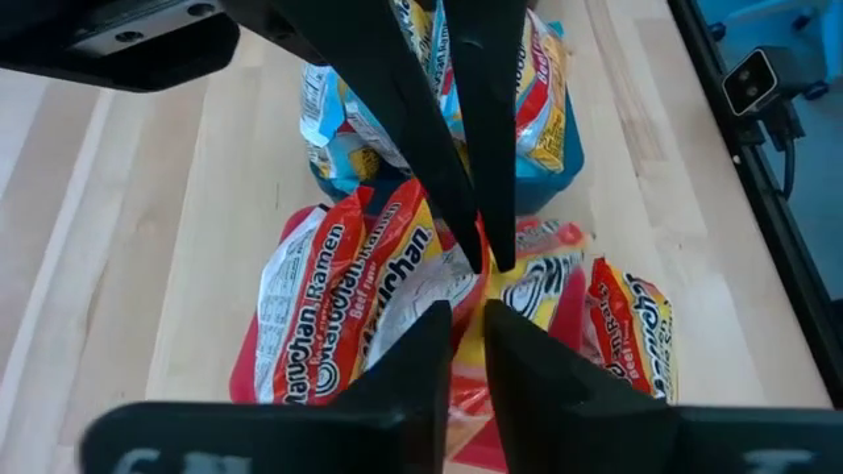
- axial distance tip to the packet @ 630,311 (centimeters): 10.5
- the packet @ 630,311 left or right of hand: right
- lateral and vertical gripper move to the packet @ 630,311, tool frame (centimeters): right 9.9 / down 5.8
